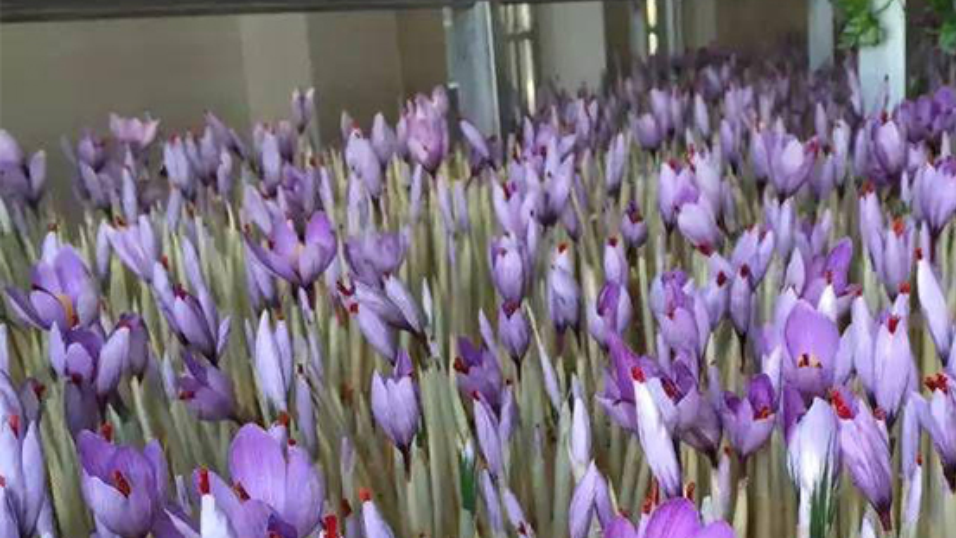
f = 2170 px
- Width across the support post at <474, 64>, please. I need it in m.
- About 0.04m
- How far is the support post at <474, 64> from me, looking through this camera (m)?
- About 1.69m
